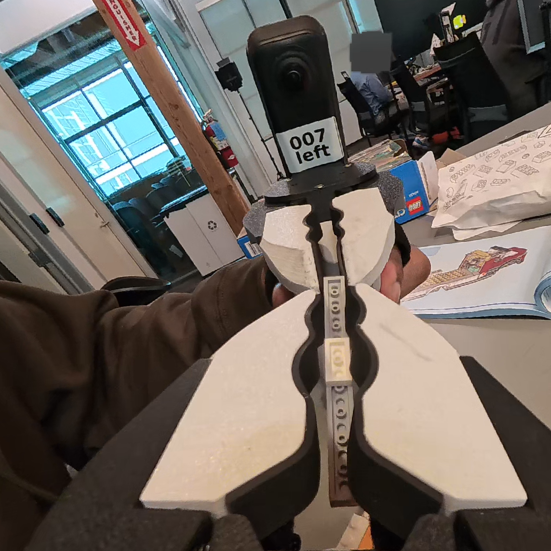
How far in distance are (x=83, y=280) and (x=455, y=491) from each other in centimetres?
356.7

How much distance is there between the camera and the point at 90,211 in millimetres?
4083

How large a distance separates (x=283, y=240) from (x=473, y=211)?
30.4 cm

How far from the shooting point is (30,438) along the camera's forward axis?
32.9 centimetres

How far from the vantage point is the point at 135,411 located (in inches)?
14.23

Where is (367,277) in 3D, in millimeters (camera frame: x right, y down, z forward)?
(38, 2, 150)

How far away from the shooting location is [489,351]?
0.813 ft

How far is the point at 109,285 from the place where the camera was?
49.8cm

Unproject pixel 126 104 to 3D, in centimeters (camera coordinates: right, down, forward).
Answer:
(-167.7, -196.9, 526.1)

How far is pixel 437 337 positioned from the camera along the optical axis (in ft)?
0.309

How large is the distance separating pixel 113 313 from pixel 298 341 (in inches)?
12.94

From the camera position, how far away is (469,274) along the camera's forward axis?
1.092 feet

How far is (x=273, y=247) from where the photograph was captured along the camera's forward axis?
0.599ft

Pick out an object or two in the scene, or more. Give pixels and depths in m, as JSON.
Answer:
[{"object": "grey strip", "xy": [335, 312], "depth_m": 0.132}]
